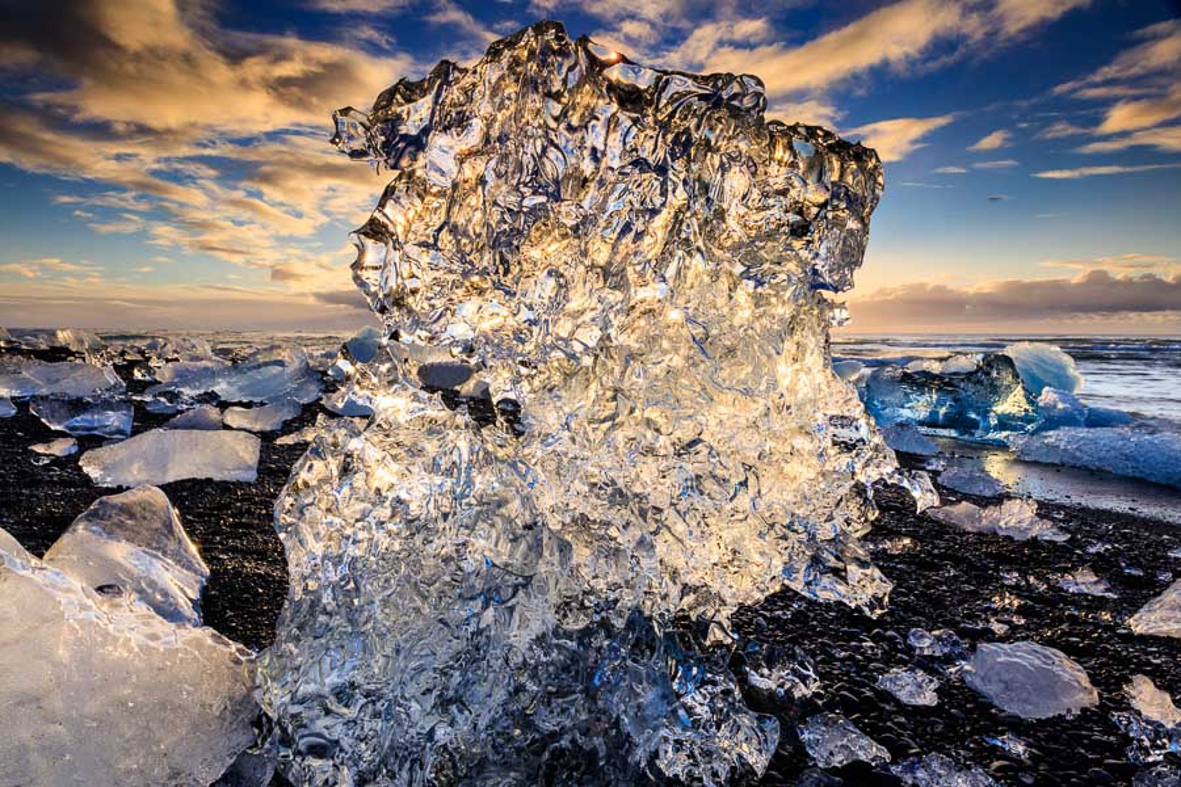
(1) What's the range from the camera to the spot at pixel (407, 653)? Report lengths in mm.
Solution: 1159 mm
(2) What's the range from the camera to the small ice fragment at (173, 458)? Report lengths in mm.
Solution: 2189 mm
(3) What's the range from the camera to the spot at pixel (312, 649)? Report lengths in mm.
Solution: 1142 mm
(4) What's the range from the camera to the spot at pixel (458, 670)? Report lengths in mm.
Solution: 1165 mm
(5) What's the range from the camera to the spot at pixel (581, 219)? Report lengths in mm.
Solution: 1320 mm
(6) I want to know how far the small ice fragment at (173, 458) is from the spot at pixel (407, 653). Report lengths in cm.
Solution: 143.6 cm
